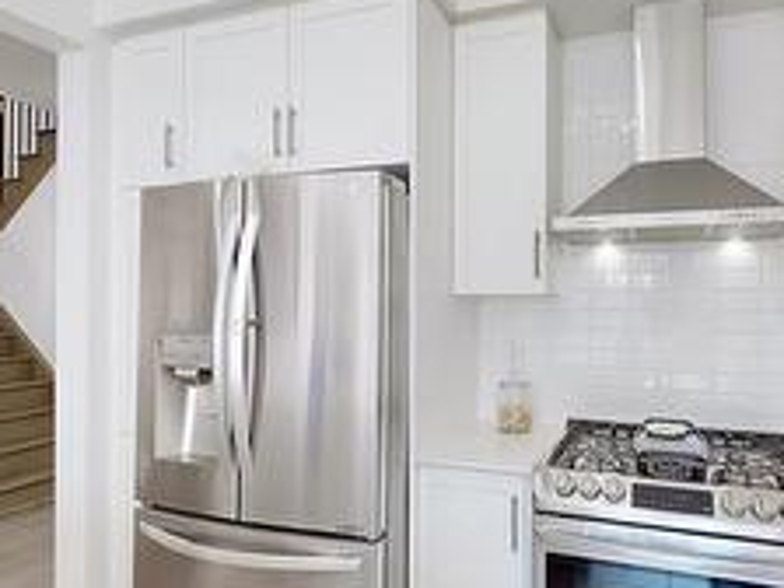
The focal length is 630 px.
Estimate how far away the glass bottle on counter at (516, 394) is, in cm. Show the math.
Endpoints: (514, 342), (513, 436)
True span ≈ 33.0 cm
Apparent span = sqrt((514 - 513)^2 + (436 - 342)^2) = 94 px
Distance = focal length * true span / apparent span = 630 * 33.0 / 94 = 221.2 cm
